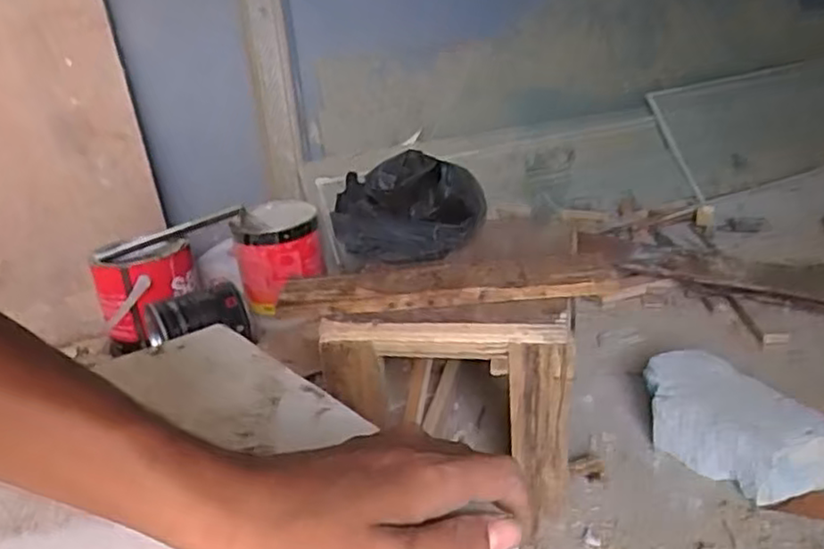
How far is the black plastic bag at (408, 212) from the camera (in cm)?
82.9
